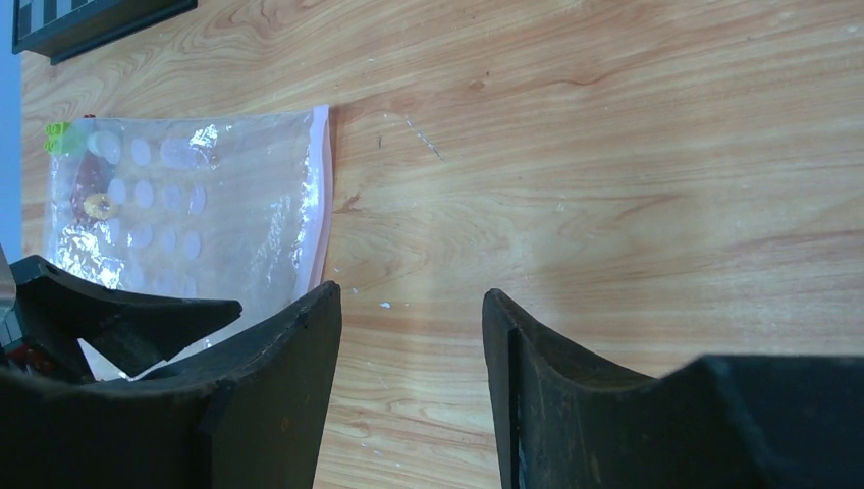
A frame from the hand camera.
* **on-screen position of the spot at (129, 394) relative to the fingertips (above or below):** below
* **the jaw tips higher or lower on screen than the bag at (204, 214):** lower
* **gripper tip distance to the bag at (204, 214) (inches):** 11.6
